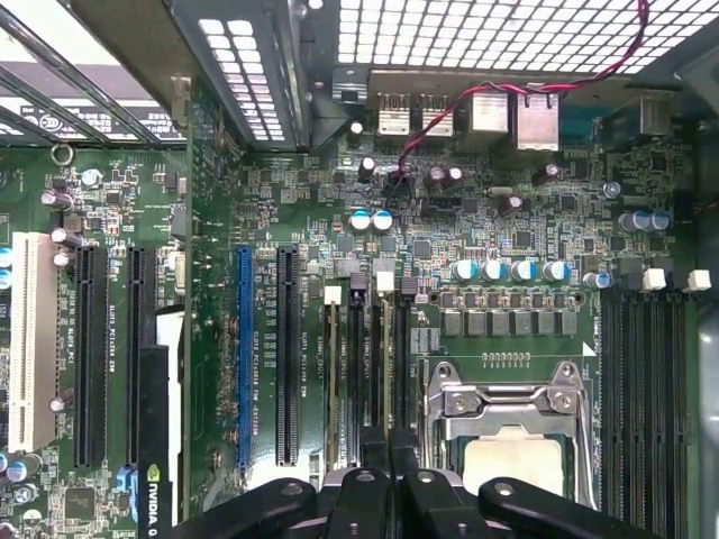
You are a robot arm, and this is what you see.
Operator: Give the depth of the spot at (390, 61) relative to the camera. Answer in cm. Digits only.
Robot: 15.7
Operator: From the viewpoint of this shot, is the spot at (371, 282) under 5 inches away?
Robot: No
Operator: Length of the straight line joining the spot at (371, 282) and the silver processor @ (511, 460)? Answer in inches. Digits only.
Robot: 3.8
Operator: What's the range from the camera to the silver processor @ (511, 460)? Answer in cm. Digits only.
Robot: 18.9
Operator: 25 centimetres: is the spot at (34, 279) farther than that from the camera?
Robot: No
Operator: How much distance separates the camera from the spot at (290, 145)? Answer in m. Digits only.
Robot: 0.186
